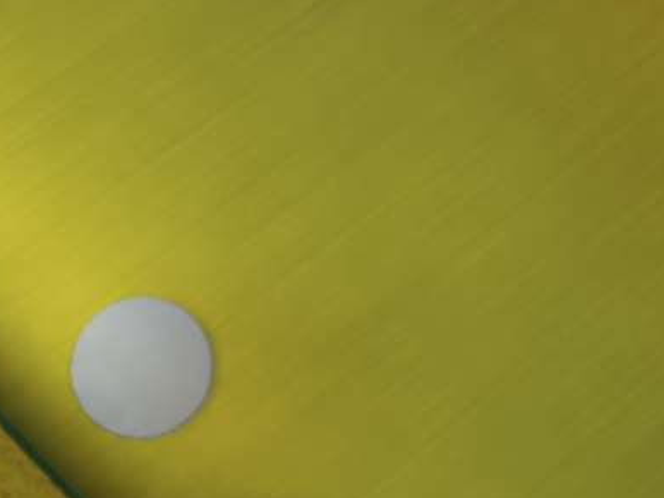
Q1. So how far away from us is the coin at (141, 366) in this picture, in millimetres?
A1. 128 mm

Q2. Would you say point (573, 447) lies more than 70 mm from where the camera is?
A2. yes

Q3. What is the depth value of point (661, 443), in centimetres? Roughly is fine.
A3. 14 cm

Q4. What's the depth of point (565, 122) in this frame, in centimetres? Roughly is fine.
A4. 15 cm

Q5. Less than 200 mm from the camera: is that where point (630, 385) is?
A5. yes

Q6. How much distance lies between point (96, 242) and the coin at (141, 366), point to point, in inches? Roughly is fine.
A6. 1 in

